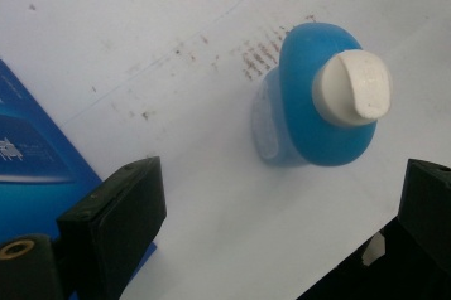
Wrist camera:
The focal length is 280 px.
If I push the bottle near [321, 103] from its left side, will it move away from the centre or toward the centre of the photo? away from the centre
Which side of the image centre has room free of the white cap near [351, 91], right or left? left
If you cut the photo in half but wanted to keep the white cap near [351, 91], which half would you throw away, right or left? left
